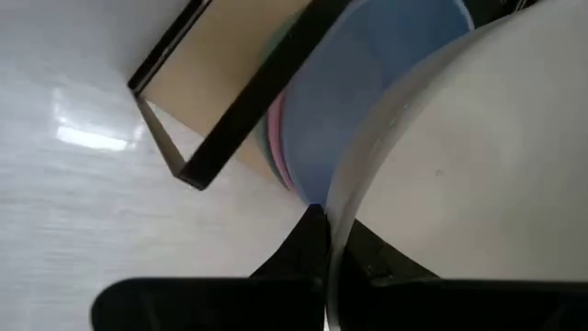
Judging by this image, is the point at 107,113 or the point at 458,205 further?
the point at 107,113

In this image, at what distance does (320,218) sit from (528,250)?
0.119 metres

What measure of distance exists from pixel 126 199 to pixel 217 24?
172 millimetres

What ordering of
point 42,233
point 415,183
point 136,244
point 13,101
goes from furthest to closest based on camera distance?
1. point 136,244
2. point 42,233
3. point 13,101
4. point 415,183

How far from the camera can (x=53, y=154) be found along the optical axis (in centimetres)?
22.2

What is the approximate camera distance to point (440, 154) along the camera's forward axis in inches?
4.89

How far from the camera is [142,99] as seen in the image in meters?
0.197

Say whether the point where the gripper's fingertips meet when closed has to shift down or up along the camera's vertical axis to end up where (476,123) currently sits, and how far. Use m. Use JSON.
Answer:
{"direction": "up", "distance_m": 0.036}

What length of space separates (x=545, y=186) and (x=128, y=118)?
278 millimetres

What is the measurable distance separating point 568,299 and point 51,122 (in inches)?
11.02

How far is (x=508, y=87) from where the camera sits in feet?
0.364

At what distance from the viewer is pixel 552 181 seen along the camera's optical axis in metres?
0.135

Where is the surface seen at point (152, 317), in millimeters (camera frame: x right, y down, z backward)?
(-18, 19, -36)

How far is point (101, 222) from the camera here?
26.2 centimetres

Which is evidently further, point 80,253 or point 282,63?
point 80,253

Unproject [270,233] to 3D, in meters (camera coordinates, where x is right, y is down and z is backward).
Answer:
(-0.032, 0.086, -0.385)

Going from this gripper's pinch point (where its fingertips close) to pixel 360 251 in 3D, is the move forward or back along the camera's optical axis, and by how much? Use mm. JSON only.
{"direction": "back", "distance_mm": 39}

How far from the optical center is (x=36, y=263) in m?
0.246

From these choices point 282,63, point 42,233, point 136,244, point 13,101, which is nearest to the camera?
point 282,63

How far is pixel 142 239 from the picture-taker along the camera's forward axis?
0.289 metres

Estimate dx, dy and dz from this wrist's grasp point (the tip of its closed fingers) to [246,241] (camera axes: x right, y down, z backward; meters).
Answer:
(-0.071, 0.073, -0.257)

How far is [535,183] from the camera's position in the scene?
0.447ft

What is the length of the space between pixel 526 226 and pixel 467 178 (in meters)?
0.041

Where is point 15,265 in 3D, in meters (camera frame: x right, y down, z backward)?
(-0.226, 0.079, -0.238)

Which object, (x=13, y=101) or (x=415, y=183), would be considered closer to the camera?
(x=415, y=183)

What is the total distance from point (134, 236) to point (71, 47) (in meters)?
0.170

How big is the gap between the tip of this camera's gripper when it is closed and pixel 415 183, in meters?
0.047
